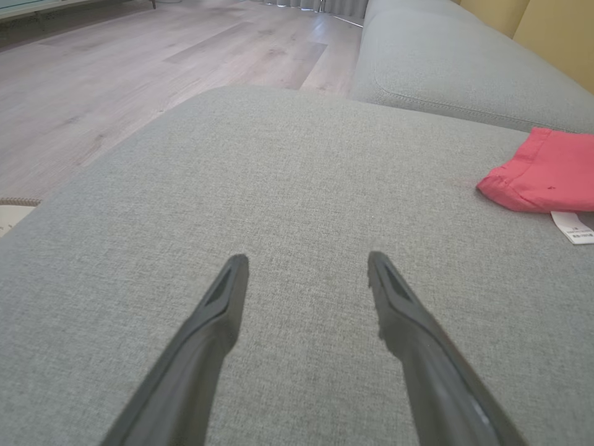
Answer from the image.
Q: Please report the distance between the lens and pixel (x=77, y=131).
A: About 39.5 inches.
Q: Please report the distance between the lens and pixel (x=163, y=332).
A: About 6.0 inches.
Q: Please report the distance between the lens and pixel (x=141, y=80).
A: About 53.2 inches.
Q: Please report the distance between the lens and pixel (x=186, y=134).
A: About 11.9 inches.
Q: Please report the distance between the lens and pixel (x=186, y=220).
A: About 8.1 inches.
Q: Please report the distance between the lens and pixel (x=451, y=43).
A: About 30.2 inches.
